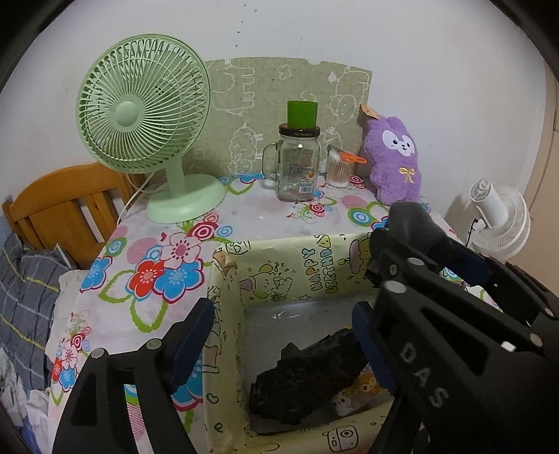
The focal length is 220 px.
Question: Any idea how far the crumpled black plastic bag at column 307, row 377 is from the green fan at column 146, row 115 in metres?
Answer: 0.316 m

Question: Which one's further back, the cotton-swab pot at column 341, row 169 or the crumpled black plastic bag at column 307, row 377?
Answer: The cotton-swab pot

Question: If I'm looking through this camera, how far away is the green fan at column 146, row 115 in metres?
Answer: 0.191 m

